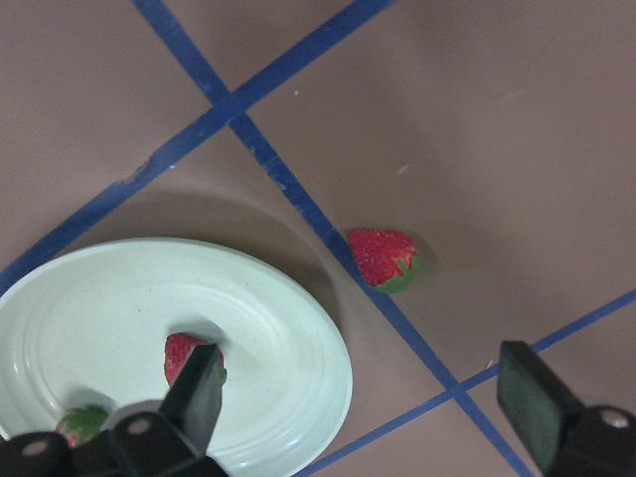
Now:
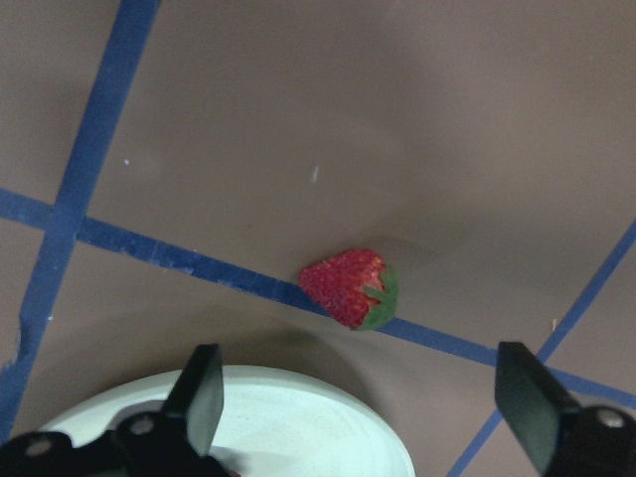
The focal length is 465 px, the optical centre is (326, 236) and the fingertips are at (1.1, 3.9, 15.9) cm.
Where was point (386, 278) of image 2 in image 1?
[413, 262]
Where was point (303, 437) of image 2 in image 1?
[277, 352]
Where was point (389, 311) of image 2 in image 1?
[404, 284]
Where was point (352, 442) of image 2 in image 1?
[308, 375]
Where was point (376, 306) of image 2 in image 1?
[398, 276]
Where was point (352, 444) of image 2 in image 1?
[306, 377]
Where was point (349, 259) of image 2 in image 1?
[396, 237]
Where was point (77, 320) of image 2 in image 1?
[187, 178]
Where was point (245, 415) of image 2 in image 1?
[250, 313]
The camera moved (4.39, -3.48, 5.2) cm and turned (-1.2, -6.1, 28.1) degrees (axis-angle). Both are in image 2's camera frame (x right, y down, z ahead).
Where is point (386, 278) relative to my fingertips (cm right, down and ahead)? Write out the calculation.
In image 1: (413, 262)
Lens distortion: small
Corrected for the turn = (413, 262) rotated by (1.2, 6.1, -28.1) degrees = (463, 196)
Shift in y = 196 - 278 = -82 px
Pixels from centre = 196 - 236 = -40 px
Depth = (focal length * move down - pixels from centre * move ahead) / shift = (465 * (-3.48) - (-40) * 5.2) / (-82) = (-1618.2 - (-208)) / (-82) = -1410.2 / (-82) = 17.2 cm
Right of the camera = (x - centre x) * depth / focal length = (386 - 326) * 17.2 / 465 = 2.2 cm
Down from the camera = (y - centre y) * depth / focal length = (278 - 236) * 17.2 / 465 = 1.6 cm
Offset = (right, down, depth) - fingertips = (2.2, 1.6, 17.2) - (1.1, 3.9, 15.9) = (1.1, -2.3, 1.3) cm
Between the fingers? no
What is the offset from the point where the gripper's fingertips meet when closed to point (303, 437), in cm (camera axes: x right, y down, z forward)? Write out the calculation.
In image 1: (277, 352)
Lens distortion: small
Corrected for the turn = (277, 352) rotated by (1.2, 6.1, -28.1) degrees = (383, 340)
Shift in y = 340 - 437 = -97 px
Pixels from centre = 340 - 236 = 104 px
Depth = (focal length * move down - pixels from centre * move ahead) / shift = (465 * (-3.48) - 104 * 5.2) / (-97) = (-1618.2 - 540.8) / (-97) = -2159 / (-97) = 22.3 cm
Right of the camera = (x - centre x) * depth / focal length = (303 - 326) * 22.3 / 465 = -1.1 cm
Down from the camera = (y - centre y) * depth / focal length = (437 - 236) * 22.3 / 465 = 9.6 cm
Offset = (right, down, depth) - fingertips = (-1.1, 9.6, 22.3) - (1.1, 3.9, 15.9) = (-2.2, 5.7, 6.4) cm
Between the fingers? no
